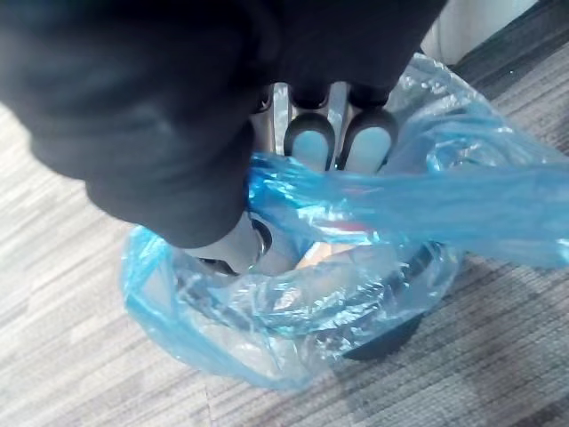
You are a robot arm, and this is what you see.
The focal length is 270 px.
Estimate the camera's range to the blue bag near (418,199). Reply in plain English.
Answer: The depth is 9 cm.
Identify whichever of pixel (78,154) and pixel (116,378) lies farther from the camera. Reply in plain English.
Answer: It would be pixel (116,378).
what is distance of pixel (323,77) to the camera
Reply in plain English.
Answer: I'd estimate 7 cm.
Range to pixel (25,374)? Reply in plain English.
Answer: 65 cm from the camera.
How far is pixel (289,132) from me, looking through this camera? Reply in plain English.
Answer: 11 cm or so.
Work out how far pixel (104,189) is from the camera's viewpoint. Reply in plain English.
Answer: Close to 6 cm.
